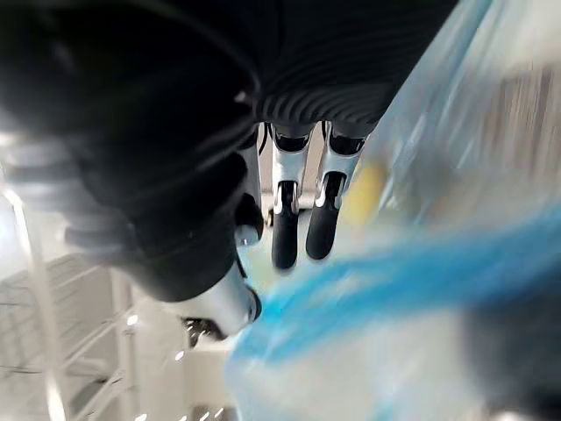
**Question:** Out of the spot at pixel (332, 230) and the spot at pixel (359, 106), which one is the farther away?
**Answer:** I think the spot at pixel (332, 230).

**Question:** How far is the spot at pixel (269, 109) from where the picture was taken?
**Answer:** I'd estimate 69 mm.

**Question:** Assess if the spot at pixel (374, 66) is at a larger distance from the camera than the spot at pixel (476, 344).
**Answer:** no

